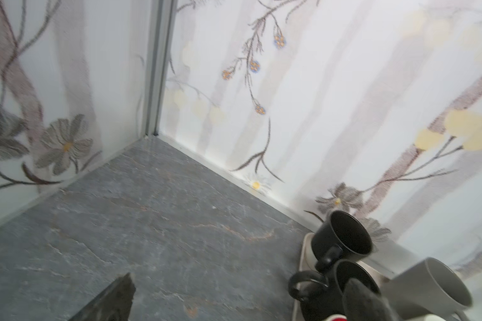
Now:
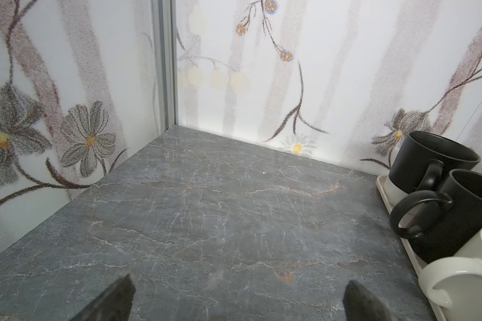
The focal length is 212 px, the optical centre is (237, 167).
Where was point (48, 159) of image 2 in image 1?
[24, 162]
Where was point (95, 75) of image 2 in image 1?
[81, 93]
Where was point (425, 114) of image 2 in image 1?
[361, 192]
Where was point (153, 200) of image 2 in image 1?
[108, 217]
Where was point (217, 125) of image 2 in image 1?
[192, 144]
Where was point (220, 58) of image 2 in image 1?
[204, 92]
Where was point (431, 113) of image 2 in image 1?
[365, 193]
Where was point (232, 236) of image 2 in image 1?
[163, 266]
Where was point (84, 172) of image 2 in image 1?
[56, 171]
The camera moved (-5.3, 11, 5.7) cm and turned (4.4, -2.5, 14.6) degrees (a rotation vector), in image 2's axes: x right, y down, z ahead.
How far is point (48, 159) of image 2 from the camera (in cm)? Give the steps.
In image 1: (24, 162)
Lens distortion: small
Without the rotation = (24, 162) rotated by (-4.4, 2.5, -14.6) degrees = (47, 229)
Parallax in y = 229 - 159 = 70 px
Pixels from centre = 229 - 167 = 62 px
Depth = (focal length * move down - pixels from centre * move ahead) / parallax = (212 * 11 - 62 * 5.7) / 70 = (2332 - 353.4) / 70 = 1978.6 / 70 = 28.3 cm
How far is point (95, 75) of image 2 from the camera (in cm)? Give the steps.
In image 1: (81, 93)
Lens distortion: small, but non-square pixels can throw off triangulation
Depth ~ 32.0 cm
